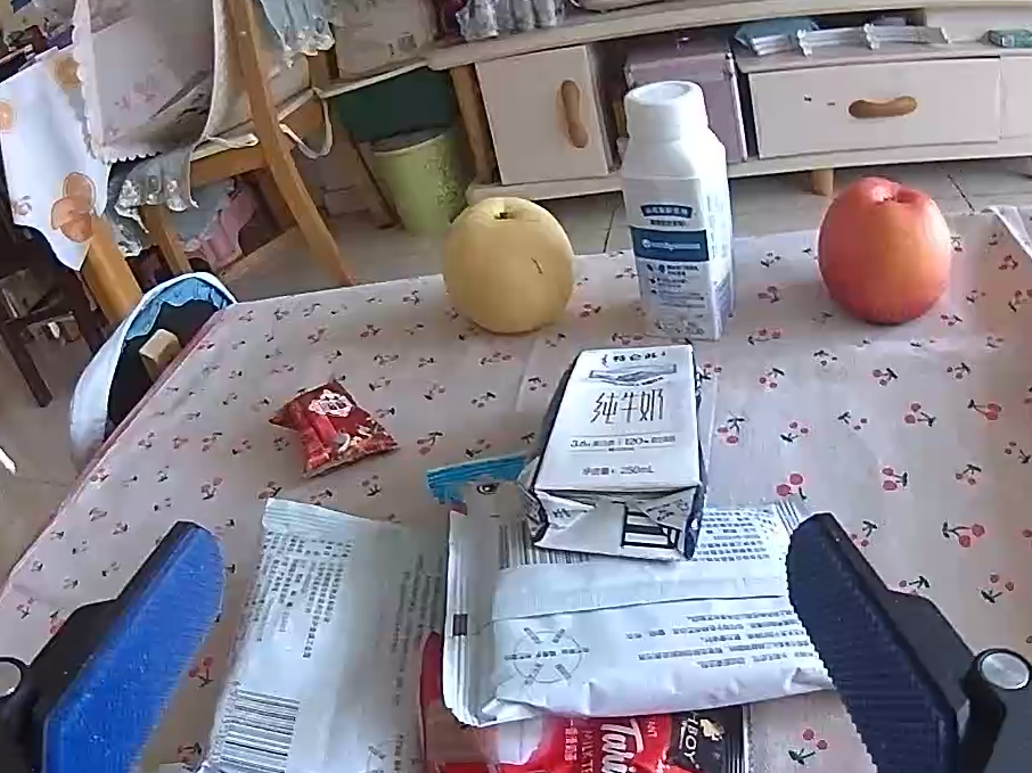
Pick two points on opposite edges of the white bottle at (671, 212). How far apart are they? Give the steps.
Physical span ≈ 5.4 cm
Endpoints: (626, 216), (729, 207)
Span in the image = √((729 − 626)² + (216 − 207)²) = 103 px
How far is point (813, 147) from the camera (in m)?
1.304
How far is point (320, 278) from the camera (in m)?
1.701
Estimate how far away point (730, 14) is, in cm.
122.5
